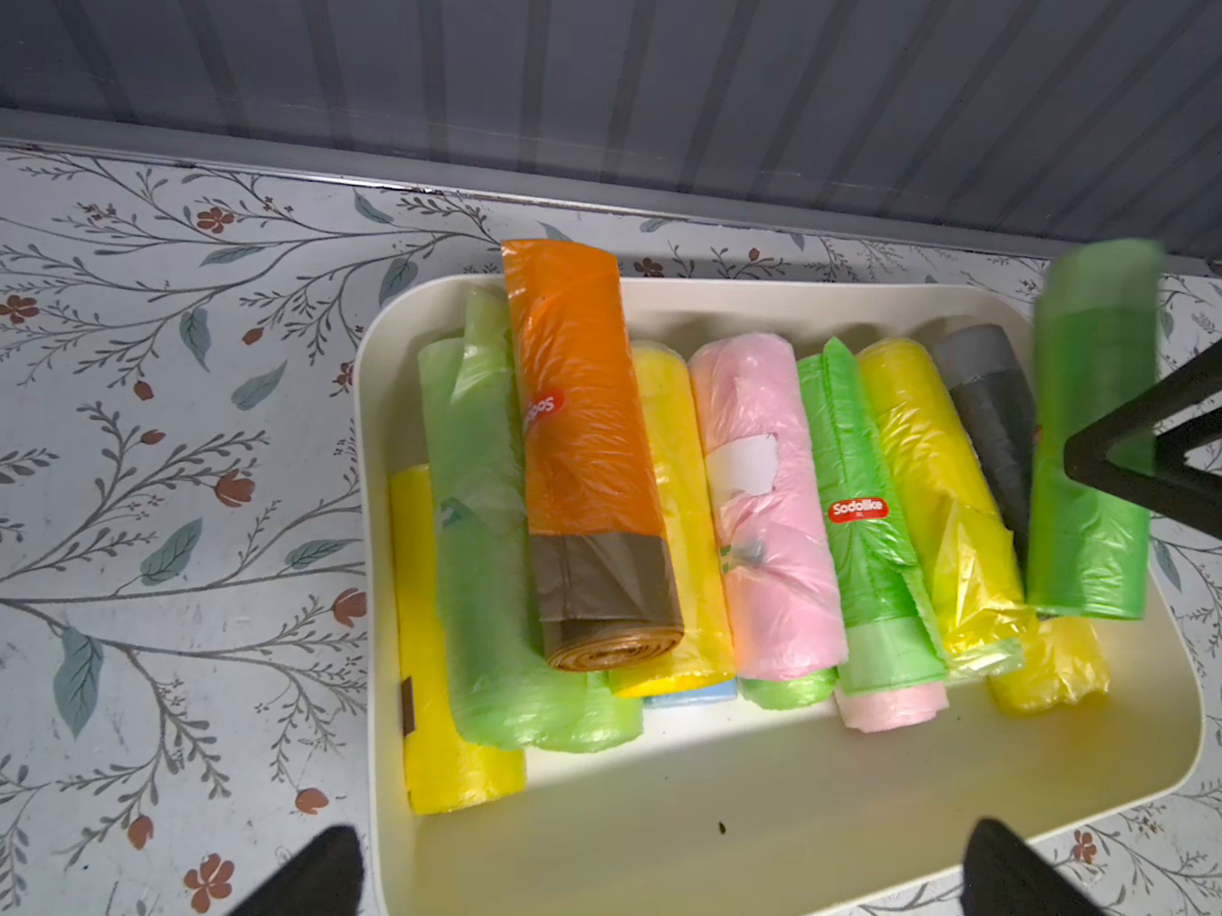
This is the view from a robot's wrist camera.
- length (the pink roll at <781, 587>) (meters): 0.132
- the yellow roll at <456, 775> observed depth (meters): 0.221
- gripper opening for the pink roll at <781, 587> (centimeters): 4.2
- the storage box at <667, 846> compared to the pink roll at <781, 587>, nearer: pink roll
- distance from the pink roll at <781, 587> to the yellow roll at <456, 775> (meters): 0.136
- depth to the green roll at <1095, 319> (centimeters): 25.0
